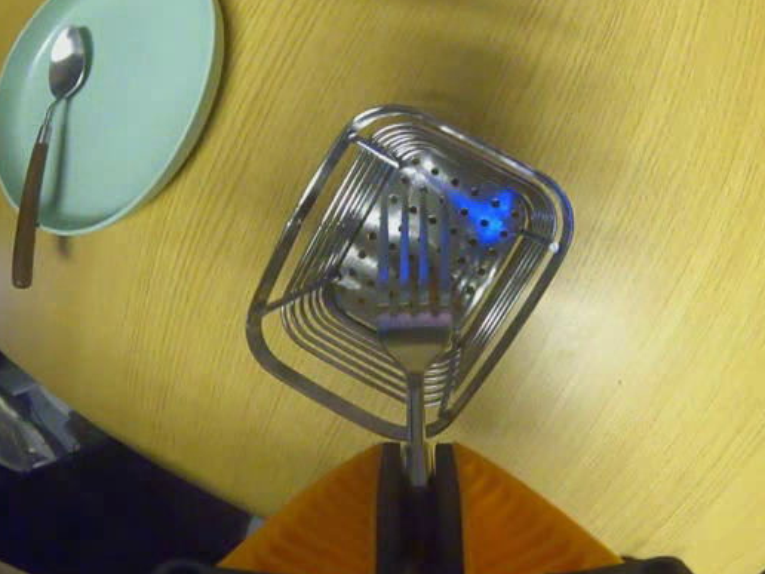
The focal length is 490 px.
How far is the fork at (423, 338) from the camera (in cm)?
15.4
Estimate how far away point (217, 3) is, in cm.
21.6
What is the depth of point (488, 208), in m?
0.221
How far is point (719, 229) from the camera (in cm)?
21.5
